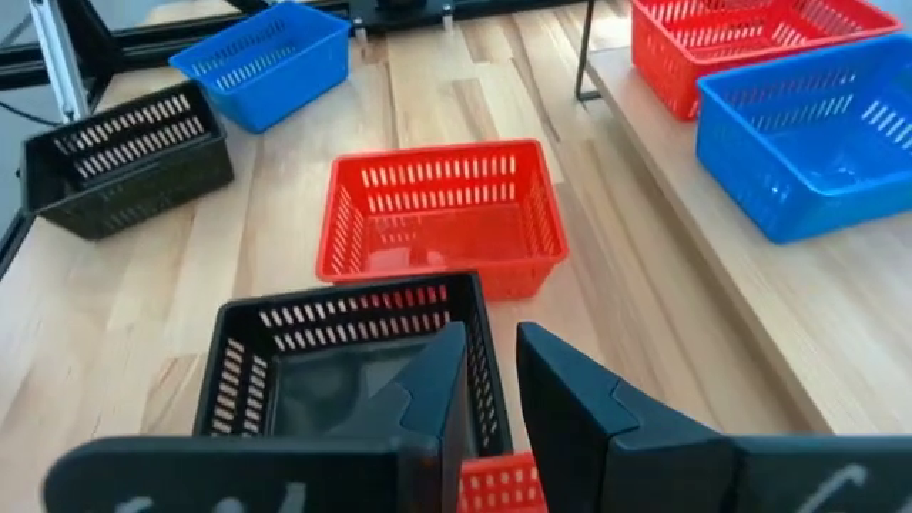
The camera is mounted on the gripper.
1. How much reach is still needed along the approach axis to get level with the red basket at 442,208 in centimeters? Leave out the unit.
26.6
2. How much reach is still needed along the approach axis to get level with the blue basket at 805,116 in centimeters? Leave out the unit.
24.2
3. sideways and vertical correction to aim the gripper at the blue basket at 805,116 in centimeters?
right 23.7, up 3.7
4. How far is the red basket at 442,208 laterally from where the fingertips are in centimeters?
left 2.0
